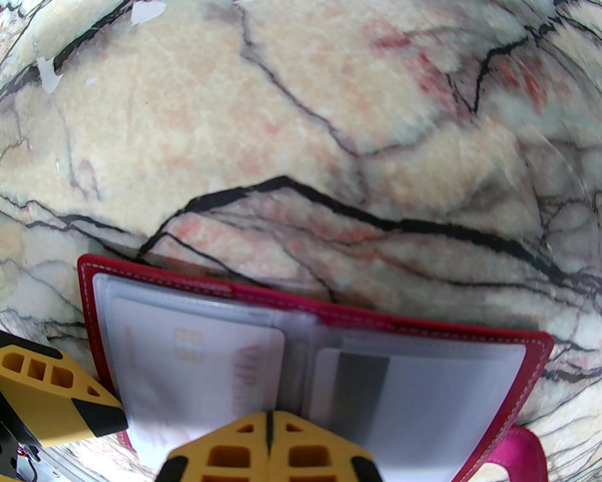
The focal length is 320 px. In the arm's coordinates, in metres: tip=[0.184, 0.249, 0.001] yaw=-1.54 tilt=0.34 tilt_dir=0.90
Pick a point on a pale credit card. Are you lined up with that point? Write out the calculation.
Pale credit card: at (207, 363)
Going straight down, the gripper lands at: (279, 400)
Error right in the picture ≈ -0.020 m
Error up in the picture ≈ 0.015 m
Picture right, in the arm's axes = (cos(yaw), sin(yaw)) = (cos(-1.54), sin(-1.54)) = (0.031, -1.000)
Picture up, in the arm's axes = (-sin(yaw), cos(yaw)) = (1.000, 0.031)
Move = error right × picture right + error up × picture up = -0.020 × (0.031, -1.000) + 0.015 × (1.000, 0.031) = (0.014, 0.020) m
Goal = tip + move = (0.184, 0.249) + (0.014, 0.020) = (0.198, 0.269) m
Distance to move = √(0.014² + 0.020²) = 0.024 m
Lined up (within 0.02 m)? 0.024 ≥ 0.02, so no
